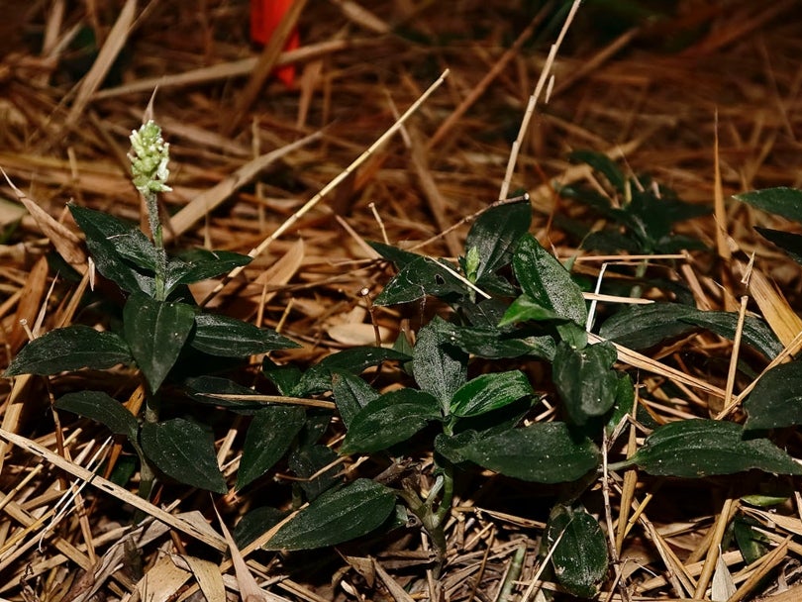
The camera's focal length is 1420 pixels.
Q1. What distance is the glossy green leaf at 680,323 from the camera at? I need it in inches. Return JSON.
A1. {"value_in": 16.1}

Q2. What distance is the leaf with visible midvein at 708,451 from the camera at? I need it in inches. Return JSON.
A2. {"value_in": 14.9}

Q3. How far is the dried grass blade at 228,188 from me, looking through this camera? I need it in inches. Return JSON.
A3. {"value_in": 20.2}

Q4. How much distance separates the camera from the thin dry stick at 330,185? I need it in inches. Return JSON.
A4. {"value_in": 17.4}

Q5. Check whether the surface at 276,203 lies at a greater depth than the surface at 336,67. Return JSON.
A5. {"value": false}

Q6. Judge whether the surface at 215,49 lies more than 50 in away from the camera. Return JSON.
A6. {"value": false}

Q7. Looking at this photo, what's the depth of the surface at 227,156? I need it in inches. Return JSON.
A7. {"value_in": 22.1}

